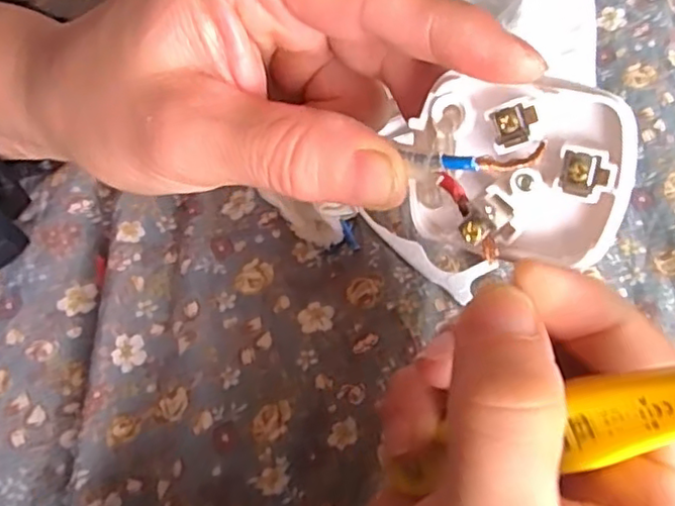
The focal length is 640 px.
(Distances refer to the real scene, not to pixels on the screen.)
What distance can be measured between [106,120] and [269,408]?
9.8cm

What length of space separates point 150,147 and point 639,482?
138 mm

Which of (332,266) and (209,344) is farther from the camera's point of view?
(332,266)

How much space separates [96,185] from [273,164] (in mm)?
118

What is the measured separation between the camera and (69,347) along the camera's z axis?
22.2 centimetres

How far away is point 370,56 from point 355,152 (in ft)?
0.096

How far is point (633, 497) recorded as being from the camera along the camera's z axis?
5.16 inches

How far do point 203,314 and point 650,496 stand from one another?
0.143 m

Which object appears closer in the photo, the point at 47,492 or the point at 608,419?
the point at 608,419

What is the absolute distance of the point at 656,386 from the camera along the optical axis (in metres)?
0.123

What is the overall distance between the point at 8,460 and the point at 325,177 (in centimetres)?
13.6

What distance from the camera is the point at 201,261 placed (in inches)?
8.89

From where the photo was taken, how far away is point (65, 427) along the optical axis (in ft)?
0.693

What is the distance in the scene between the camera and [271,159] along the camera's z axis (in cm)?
15.6

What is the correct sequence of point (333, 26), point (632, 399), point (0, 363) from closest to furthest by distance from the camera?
point (632, 399) → point (333, 26) → point (0, 363)

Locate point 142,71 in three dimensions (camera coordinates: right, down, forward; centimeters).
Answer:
(-4.7, -4.5, 16.4)

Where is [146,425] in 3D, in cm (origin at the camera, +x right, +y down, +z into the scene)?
(-5.8, 5.3, 21.0)

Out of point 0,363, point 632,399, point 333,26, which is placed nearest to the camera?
point 632,399

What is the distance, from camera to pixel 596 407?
13.3cm

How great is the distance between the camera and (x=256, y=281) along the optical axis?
0.747ft

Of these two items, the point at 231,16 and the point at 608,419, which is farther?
the point at 231,16

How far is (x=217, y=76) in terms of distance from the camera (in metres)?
0.165

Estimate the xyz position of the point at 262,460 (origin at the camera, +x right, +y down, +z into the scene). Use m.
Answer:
(-0.022, 0.064, 0.204)
